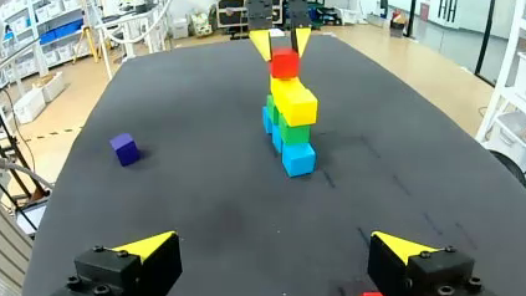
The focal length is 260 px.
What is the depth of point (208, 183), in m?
0.297
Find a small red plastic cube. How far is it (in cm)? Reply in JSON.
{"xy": [285, 60], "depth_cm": 29.5}
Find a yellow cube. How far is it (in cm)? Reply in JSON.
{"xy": [296, 103], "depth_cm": 27.1}
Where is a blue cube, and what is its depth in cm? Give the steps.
Pixel: (296, 156)
Edges: (297, 144), (301, 175)
Size in pixels = sqrt((301 - 297)^2 + (175 - 144)^2) = 31 px
Actual size: about 3.7 cm
Distance = focal length * actual size / size in pixels = 260 * 3.7 / 31 = 31.0 cm
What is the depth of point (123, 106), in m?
0.445
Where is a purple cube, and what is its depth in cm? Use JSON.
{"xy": [124, 147], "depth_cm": 30.4}
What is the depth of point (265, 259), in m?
0.223
